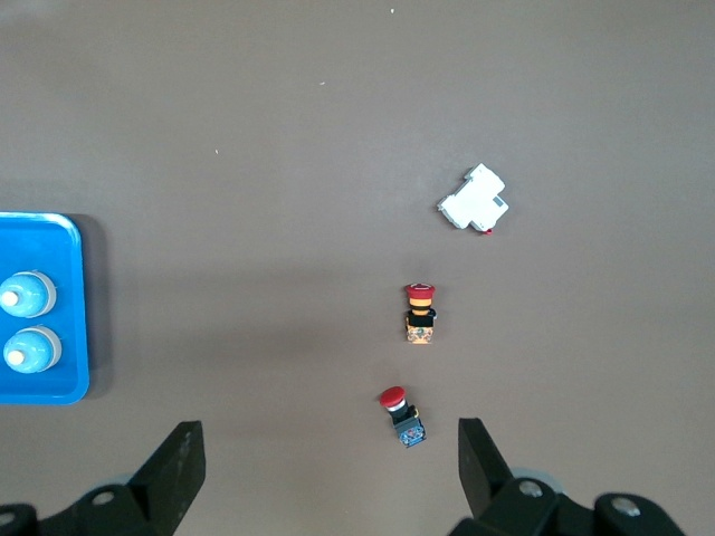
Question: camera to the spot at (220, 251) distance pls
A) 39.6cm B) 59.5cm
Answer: B

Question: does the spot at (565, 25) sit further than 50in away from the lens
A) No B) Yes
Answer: A

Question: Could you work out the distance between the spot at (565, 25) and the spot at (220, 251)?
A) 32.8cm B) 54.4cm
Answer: B

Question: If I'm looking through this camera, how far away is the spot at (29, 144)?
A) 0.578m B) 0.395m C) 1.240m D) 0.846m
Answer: A

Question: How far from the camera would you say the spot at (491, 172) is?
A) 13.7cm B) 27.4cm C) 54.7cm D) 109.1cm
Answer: C

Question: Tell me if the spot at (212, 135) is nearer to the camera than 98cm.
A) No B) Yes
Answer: B

